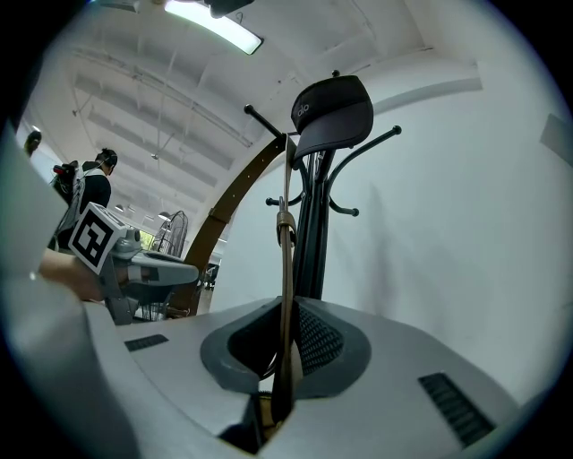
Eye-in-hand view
Of point <209, 115> and point <299, 108>, the more distant from the viewpoint is point <209, 115>.
Taking point <336, 198> as the reference, point <200, 179> is farther away by 284 cm.
From where the picture was taken, point <335, 212> is about 56 cm away.
Looking through the camera, point <381, 197> is about 43 cm away.
From where the picture was taken, point <308, 276> is about 19 cm away.
Straight-line distance, point <200, 179> to point <209, 115>: 215 cm.
Going straight from point <381, 197> to point <299, 108> covers 42 cm.
